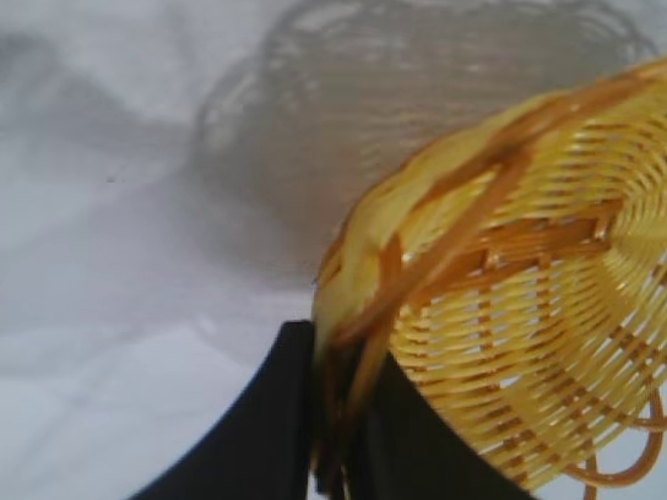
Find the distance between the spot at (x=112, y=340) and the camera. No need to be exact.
16 cm

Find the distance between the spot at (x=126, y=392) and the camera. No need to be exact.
17 cm

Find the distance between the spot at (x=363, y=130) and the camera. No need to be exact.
17 cm

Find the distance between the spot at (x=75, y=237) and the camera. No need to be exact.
15 cm

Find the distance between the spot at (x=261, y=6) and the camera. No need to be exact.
15 cm

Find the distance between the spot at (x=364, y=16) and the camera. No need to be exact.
16 cm

